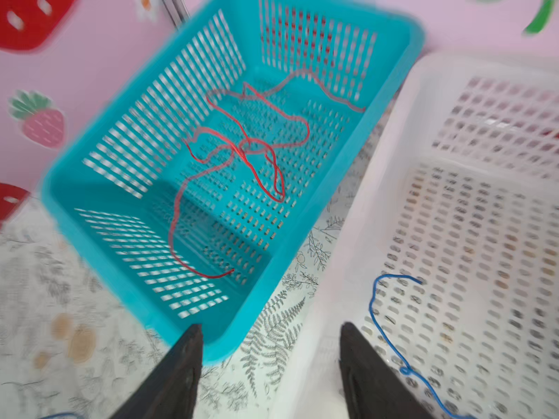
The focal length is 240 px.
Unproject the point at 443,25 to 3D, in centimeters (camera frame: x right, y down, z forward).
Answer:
(18.4, -19.5, 26.8)

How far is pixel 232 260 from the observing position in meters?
0.282

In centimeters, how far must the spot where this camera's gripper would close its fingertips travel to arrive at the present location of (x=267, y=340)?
17.8

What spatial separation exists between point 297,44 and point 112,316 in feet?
1.326

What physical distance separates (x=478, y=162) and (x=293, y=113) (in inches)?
9.03

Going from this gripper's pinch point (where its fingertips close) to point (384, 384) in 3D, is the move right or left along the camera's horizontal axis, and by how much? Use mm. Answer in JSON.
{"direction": "right", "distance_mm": 33}

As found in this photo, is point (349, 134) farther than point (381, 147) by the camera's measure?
Yes

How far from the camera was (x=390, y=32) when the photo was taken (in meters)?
0.243

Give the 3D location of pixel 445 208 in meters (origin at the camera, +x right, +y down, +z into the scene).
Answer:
(0.182, -0.001, 0.266)

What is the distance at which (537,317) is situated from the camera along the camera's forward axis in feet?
0.735

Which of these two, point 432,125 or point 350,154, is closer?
point 350,154

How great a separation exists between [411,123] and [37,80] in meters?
0.540

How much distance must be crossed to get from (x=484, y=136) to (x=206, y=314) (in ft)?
1.040

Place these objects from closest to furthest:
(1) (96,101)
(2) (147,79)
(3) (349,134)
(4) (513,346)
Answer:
(4) (513,346) → (2) (147,79) → (3) (349,134) → (1) (96,101)

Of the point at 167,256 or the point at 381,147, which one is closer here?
the point at 381,147

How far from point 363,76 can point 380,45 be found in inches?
1.48

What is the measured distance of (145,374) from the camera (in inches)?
10.16

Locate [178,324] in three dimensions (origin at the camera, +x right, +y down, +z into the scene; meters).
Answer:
(-0.075, 0.079, 0.172)

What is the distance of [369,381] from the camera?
69 millimetres

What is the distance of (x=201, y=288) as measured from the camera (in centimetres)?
24.0

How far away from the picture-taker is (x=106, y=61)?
0.423 meters

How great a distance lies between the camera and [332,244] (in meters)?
0.276

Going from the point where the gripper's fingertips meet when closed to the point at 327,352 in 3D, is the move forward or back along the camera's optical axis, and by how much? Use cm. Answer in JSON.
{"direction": "forward", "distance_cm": 9.9}

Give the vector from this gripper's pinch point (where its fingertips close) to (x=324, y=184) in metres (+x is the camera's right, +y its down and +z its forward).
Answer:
(0.039, -0.067, 0.090)

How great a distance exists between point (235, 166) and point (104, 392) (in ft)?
0.947

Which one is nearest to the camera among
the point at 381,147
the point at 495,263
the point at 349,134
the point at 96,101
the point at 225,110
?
the point at 381,147

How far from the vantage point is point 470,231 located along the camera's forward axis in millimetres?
256
